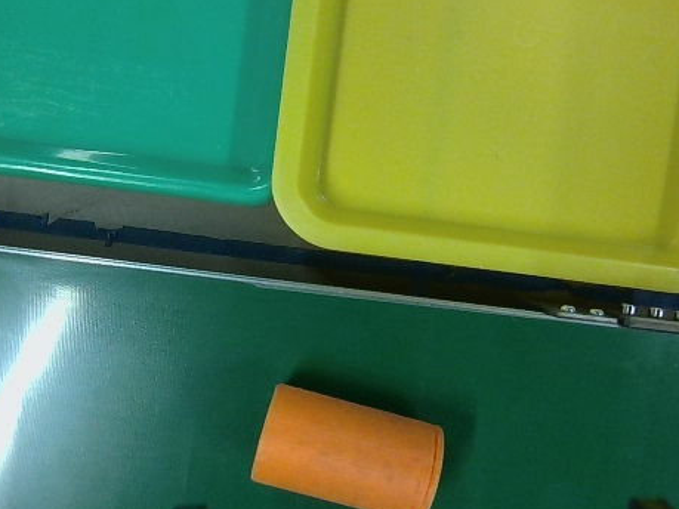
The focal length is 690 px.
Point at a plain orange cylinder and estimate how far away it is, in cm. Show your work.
Location: (335, 450)
Endpoints: (262, 430), (439, 478)
Size in the image = sqrt((439 - 262)**2 + (478 - 430)**2) = 183 px
True size ~ 8.3 cm
Distance = focal length * true size / size in the image = 690 * 8.3 / 183 = 31.3 cm
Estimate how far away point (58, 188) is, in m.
0.390
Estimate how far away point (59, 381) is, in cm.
33.0
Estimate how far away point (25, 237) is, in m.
0.391
